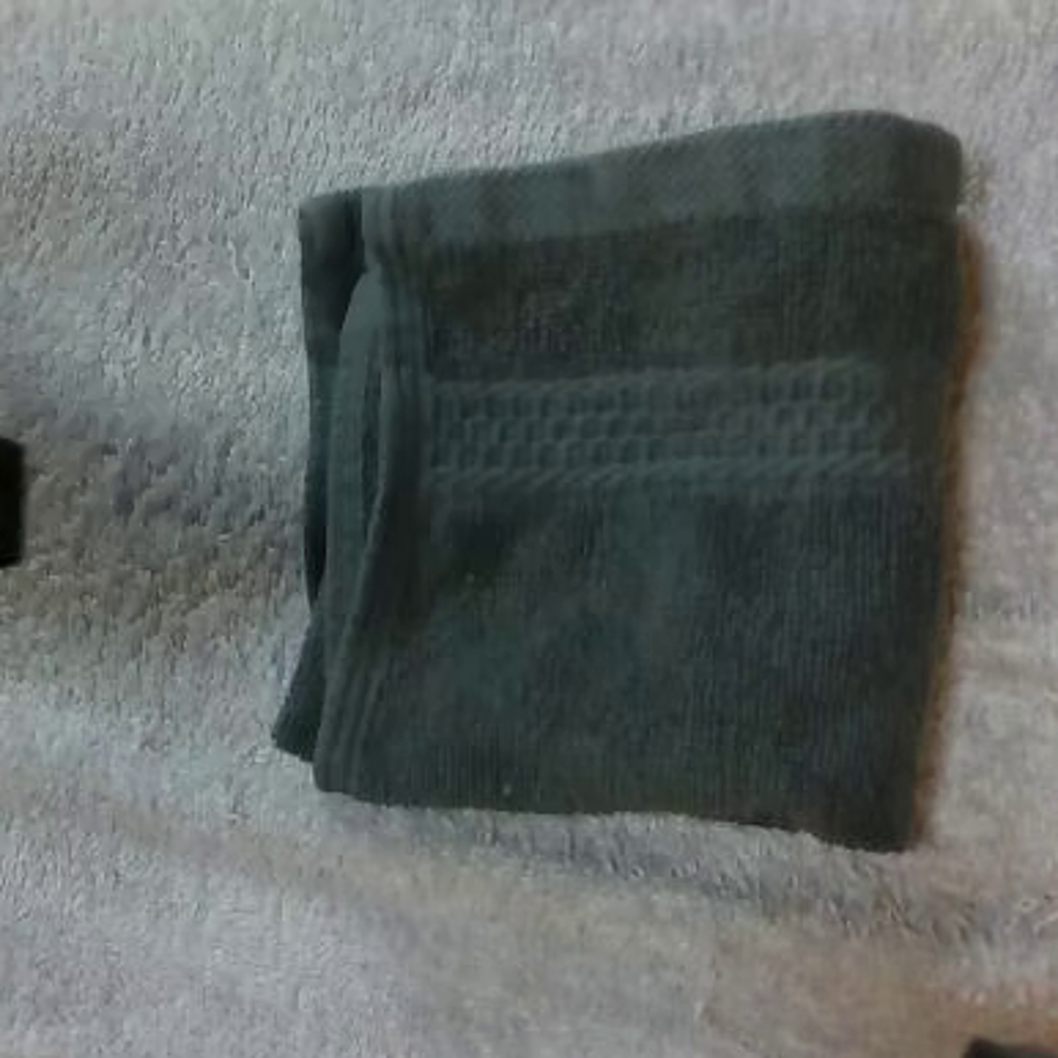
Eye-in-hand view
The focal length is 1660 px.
**Question:** For a two-finger grasp, how wide is the dark towel @ (634,385)? Reply in plain English.
**Answer:** Roughly 14.1 cm.

**Question:** How far is the dark towel @ (634,385) from me, looking through this camera? Reply in plain English.
**Answer:** Roughly 36.0 cm from the viewpoint.

